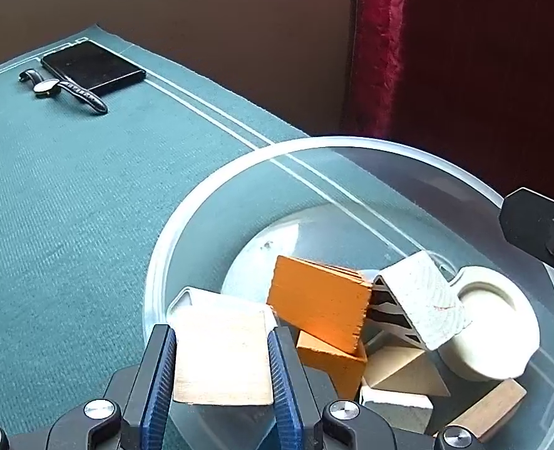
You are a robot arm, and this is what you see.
> Depth reading at the spot at [160, 102]? No need to be exact. Tell me briefly.
Around 13 inches.
> Kindly provide the distance between the spot at [313, 120] and the spot at [253, 116]. No need to be exact. Tell me briefly.
Looks like 20 inches.
> How far back is the spot at [253, 116] relative to the spot at [105, 298], as seen by the camera? No need to be exact. Tell me briefly.
Around 5 inches deeper.
> How far from the spot at [105, 298] is the spot at [421, 232]? No need to be exact. Tell me briefly.
approx 8 inches
> How far away does the spot at [367, 330] sit from the point where this was shot? No need to be exact. Answer in a sentence.
I'd say 7 inches.
> Which is the more distant of the spot at [421, 232] and the spot at [12, 383]? Answer in a sentence.
It's the spot at [421, 232].
> What distance is the spot at [313, 120] from the camera at? No need to be exact. Tell me briefly.
Approximately 32 inches.
